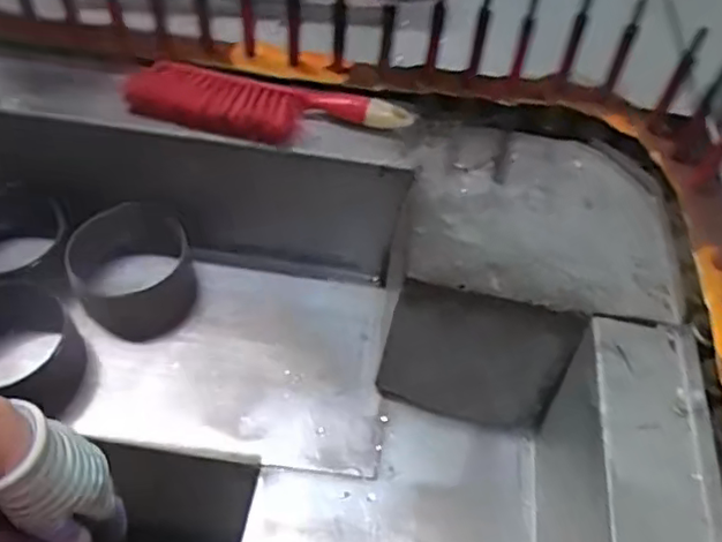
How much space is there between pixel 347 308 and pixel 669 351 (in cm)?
37.2

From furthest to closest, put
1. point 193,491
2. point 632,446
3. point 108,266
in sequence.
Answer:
point 108,266, point 193,491, point 632,446

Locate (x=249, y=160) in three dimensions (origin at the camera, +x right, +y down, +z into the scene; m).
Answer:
(-0.126, -0.124, 0.776)

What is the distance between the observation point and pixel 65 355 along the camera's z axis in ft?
2.609

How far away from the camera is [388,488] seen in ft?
2.347

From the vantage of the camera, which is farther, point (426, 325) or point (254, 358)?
point (254, 358)

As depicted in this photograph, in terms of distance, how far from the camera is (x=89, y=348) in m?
0.798

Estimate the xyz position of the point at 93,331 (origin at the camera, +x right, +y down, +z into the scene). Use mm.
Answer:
(-312, 71, 803)

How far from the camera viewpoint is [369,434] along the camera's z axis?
74.5cm

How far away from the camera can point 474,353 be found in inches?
26.73

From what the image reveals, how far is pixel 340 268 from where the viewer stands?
0.873 metres

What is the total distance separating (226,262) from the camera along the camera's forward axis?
0.897m

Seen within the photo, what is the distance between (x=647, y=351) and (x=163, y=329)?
0.535 meters

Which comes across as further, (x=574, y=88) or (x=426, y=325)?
(x=574, y=88)

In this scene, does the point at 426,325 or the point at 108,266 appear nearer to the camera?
the point at 426,325

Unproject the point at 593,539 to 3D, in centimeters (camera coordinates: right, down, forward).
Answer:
(22.7, 26.2, 67.1)

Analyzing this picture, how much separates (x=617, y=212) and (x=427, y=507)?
365 mm

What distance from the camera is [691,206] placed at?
2.308 feet

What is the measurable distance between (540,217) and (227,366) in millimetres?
382

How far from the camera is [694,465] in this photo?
1.811ft

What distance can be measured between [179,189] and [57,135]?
0.487ft

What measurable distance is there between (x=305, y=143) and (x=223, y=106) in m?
0.094

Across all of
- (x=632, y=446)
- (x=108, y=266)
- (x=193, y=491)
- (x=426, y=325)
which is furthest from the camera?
(x=108, y=266)
